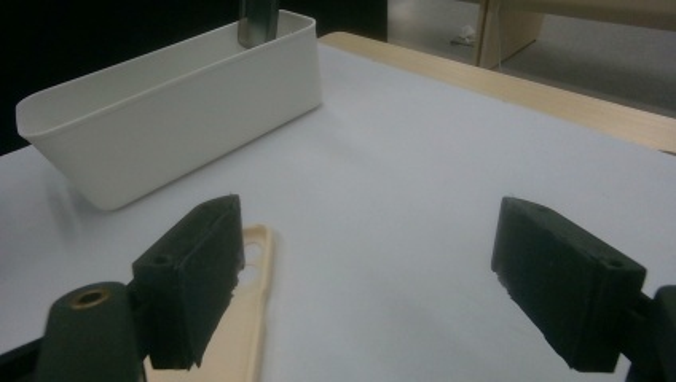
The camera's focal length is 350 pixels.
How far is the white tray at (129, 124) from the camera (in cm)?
31.8
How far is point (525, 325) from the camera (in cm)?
20.5
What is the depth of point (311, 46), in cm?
36.2
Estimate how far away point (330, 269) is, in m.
0.250
